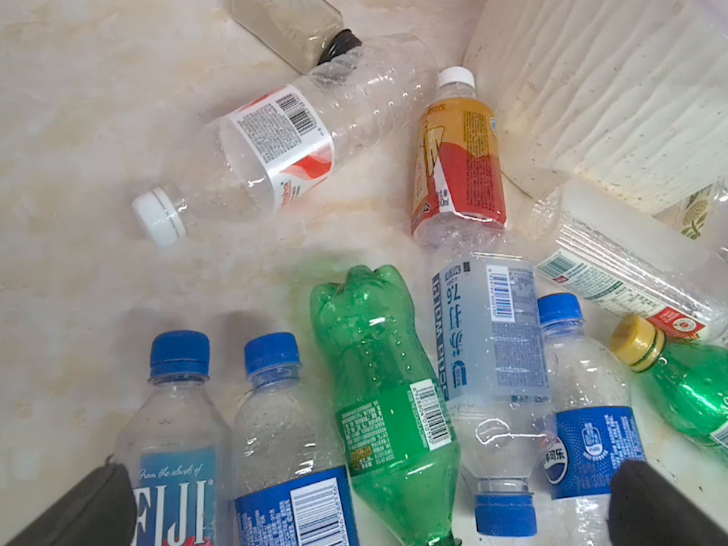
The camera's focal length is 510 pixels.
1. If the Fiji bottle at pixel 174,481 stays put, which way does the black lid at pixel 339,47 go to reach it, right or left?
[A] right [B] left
[B]
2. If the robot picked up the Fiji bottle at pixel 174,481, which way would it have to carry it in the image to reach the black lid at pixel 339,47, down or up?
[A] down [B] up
[B]
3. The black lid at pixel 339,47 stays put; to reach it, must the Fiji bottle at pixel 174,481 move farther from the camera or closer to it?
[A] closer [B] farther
[B]
